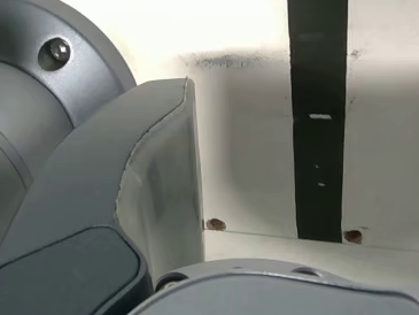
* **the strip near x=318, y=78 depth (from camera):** 6.6 inches.
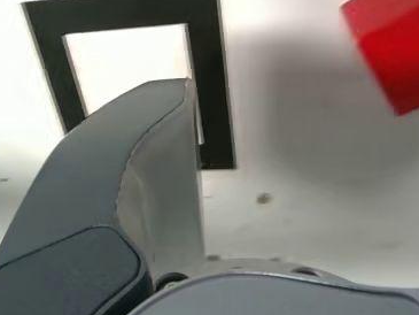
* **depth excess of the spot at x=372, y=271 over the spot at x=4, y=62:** 2.6 inches.
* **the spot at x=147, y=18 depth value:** 8.2 inches.
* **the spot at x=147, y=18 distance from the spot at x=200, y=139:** 2.9 inches.
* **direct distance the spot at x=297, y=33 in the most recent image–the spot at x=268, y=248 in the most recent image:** 5.7 inches.
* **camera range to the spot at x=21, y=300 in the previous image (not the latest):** 2.6 inches.
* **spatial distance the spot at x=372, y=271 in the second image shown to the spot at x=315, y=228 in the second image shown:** 2.1 inches.
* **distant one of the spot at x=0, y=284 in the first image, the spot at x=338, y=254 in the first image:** The spot at x=338, y=254 in the first image.
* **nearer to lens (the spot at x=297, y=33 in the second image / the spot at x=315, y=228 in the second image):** The spot at x=297, y=33 in the second image.
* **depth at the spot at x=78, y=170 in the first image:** 3.4 inches.
